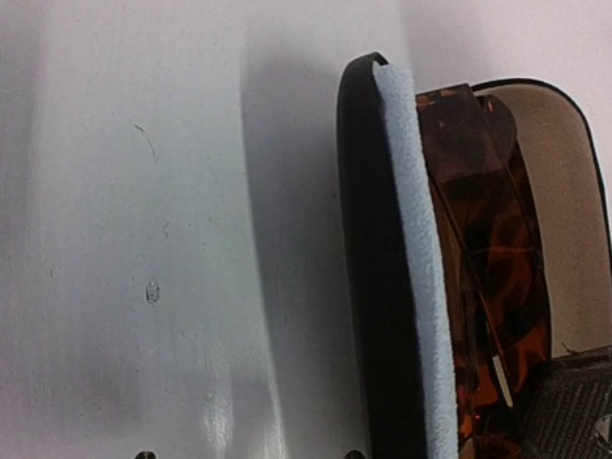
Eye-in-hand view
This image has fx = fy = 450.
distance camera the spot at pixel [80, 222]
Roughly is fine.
10 cm.
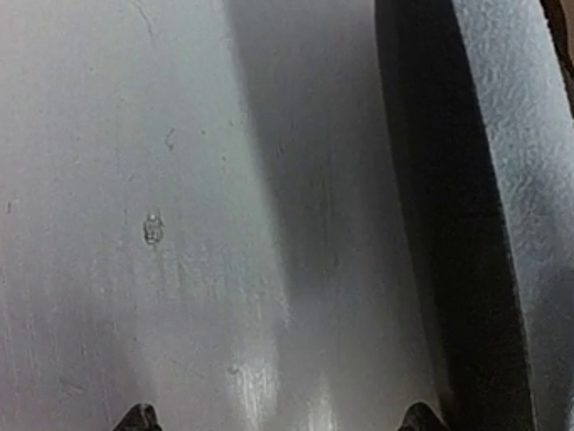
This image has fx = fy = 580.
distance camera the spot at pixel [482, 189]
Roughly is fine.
7 cm.
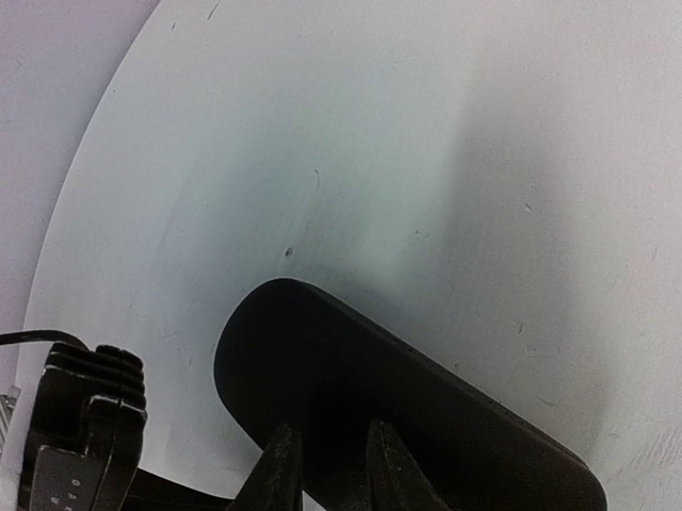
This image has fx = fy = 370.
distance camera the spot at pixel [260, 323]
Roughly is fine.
13 cm.
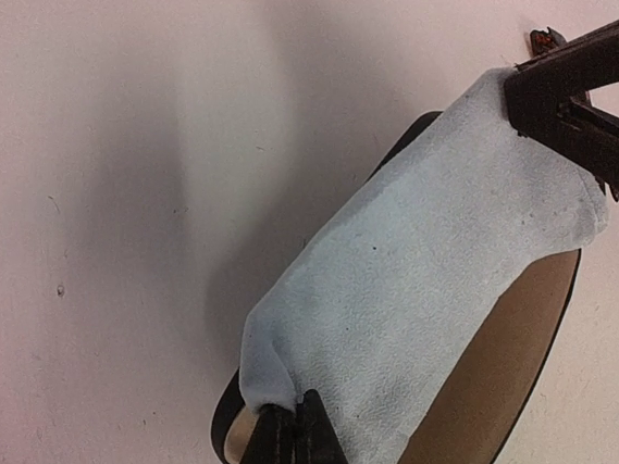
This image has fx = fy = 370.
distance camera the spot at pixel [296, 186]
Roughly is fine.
17 cm.
